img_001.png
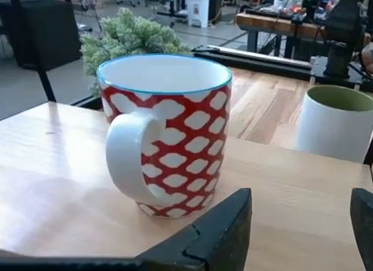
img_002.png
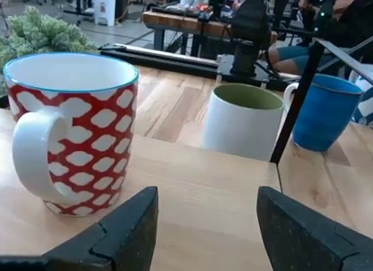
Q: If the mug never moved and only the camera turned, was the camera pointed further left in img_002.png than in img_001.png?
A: no
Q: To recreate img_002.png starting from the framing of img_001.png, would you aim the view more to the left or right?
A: right
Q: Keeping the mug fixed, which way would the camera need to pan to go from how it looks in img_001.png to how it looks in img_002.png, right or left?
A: right
